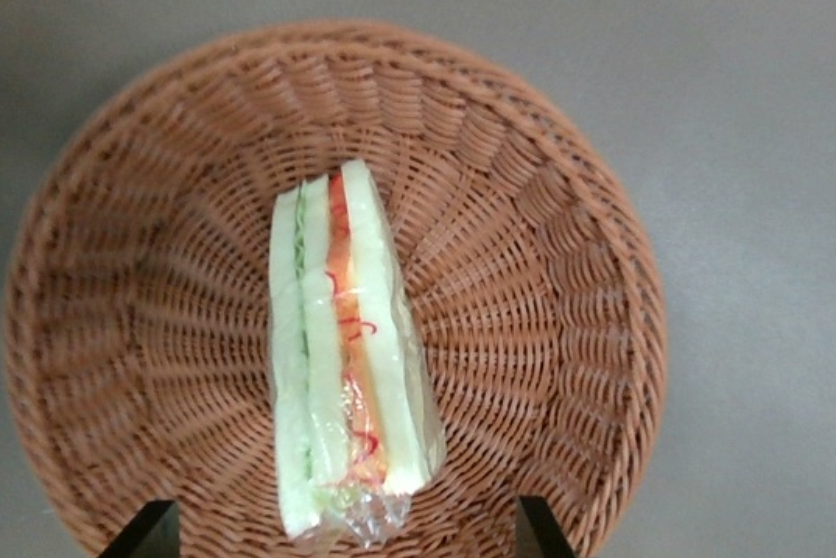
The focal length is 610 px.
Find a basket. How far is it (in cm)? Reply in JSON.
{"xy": [553, 276], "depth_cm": 30.0}
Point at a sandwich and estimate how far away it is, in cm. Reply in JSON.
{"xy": [341, 349], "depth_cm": 21.7}
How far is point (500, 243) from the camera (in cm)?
29.6
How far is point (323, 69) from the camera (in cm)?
25.5
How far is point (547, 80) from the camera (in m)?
0.303
